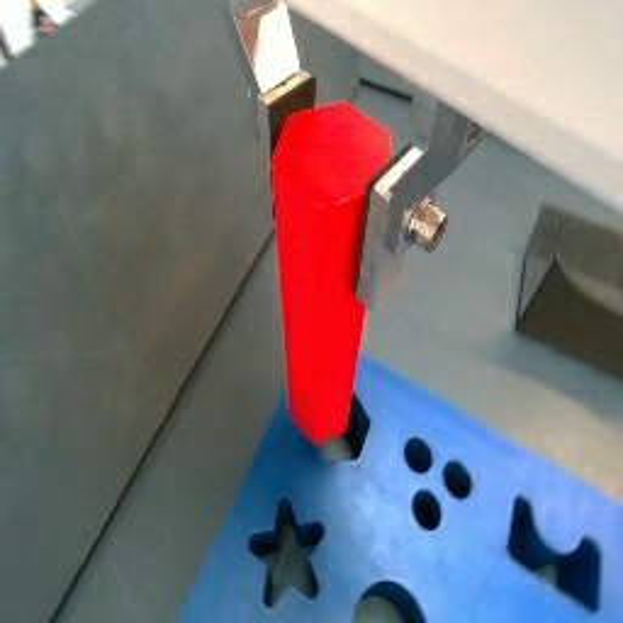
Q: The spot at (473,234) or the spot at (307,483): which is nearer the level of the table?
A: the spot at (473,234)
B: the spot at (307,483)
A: A
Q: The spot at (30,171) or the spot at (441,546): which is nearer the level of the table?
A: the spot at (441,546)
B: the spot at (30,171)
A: A
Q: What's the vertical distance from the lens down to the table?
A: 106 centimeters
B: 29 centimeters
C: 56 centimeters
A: B
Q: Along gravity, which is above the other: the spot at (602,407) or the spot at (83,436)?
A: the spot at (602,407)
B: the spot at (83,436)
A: B
